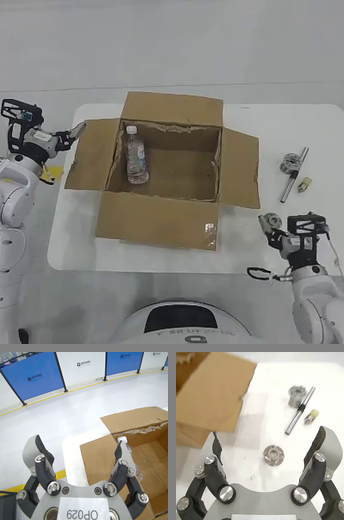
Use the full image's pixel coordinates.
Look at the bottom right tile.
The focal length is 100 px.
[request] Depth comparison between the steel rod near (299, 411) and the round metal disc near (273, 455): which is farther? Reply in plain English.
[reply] Of the steel rod near (299, 411) and the round metal disc near (273, 455), the camera is farther from the steel rod.
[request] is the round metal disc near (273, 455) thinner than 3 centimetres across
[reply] nope
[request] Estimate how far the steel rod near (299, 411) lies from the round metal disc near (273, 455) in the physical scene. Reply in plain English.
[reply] The vector from the round metal disc near (273, 455) to the steel rod near (299, 411) has a length of 161 millimetres.
